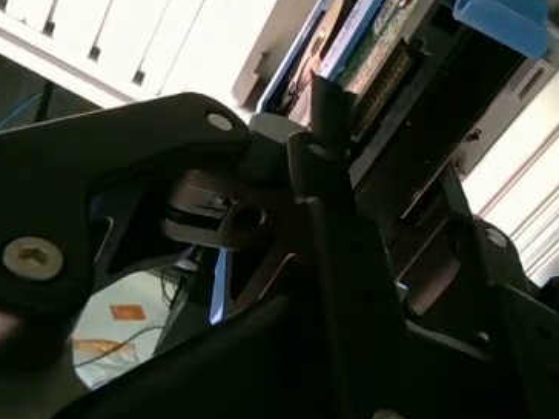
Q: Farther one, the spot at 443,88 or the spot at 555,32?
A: The spot at 555,32.
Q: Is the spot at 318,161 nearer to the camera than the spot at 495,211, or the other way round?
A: The spot at 318,161.
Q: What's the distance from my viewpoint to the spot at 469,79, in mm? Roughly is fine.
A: 123 millimeters.
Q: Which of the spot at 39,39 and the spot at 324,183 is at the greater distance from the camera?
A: The spot at 39,39.
